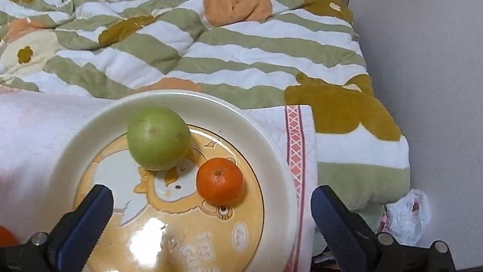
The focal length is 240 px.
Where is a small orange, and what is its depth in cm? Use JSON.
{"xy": [219, 176], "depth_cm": 16.6}
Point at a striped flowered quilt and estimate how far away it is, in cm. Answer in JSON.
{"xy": [251, 39], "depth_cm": 62.0}
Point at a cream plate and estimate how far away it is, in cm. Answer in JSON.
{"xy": [176, 263], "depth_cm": 15.5}
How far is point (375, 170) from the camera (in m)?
0.297
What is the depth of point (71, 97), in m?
0.306
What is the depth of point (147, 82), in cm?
52.0
